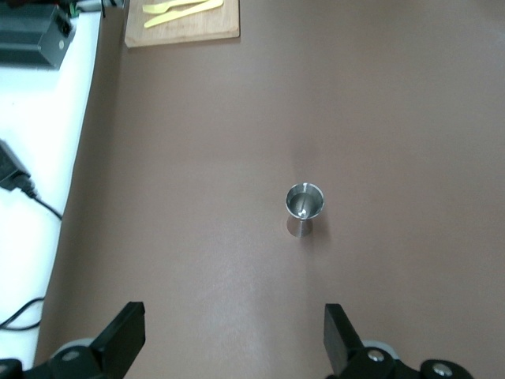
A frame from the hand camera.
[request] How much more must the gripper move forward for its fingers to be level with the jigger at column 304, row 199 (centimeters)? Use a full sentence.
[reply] Depth-wise, along the approach, the jigger at column 304, row 199 lies in front of the fingers by 23.9 cm.
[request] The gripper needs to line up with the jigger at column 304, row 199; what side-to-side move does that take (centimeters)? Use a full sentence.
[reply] Measured left/right from the fingertips, the jigger at column 304, row 199 sits 7.4 cm right.
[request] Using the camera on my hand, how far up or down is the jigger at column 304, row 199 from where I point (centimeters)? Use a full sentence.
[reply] The up/down offset of the jigger at column 304, row 199 from the tool axis, in the tool frame, is 3.3 cm up.
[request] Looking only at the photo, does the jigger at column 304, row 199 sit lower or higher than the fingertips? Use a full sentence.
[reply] In the photo, the jigger at column 304, row 199 appears higher than the fingertips.
